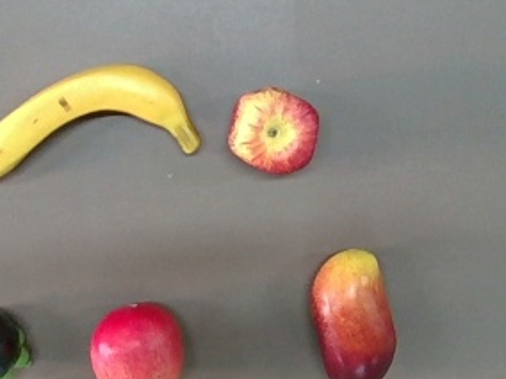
**Question:** Please determine how far apart the banana near x=129, y=89 and the apple near x=271, y=137 are. Report lengths in m. Reply in plain English.
**Answer:** Just about 0.118 metres.

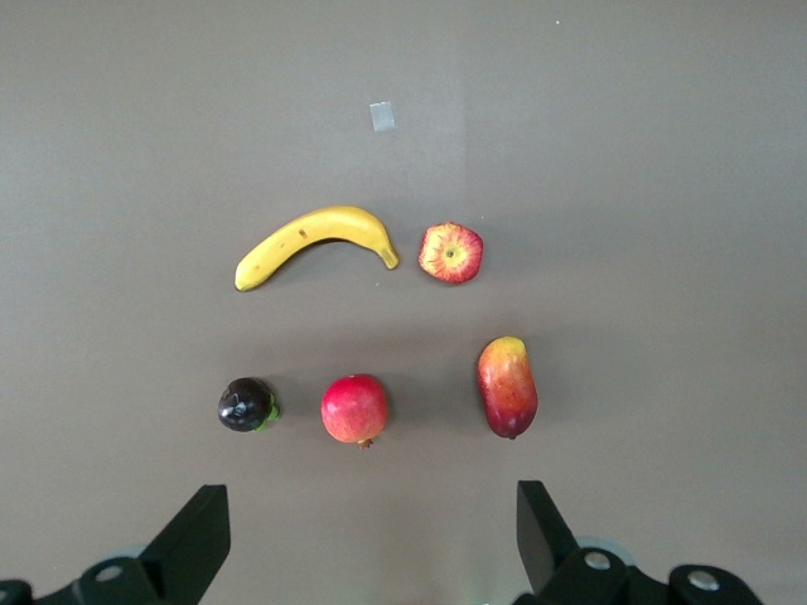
**Question:** Please determine how far apart the banana near x=351, y=223 and the small dark fruit near x=247, y=406 are. Report lengths in m. Reply in plain English.
**Answer:** Just about 0.243 metres.

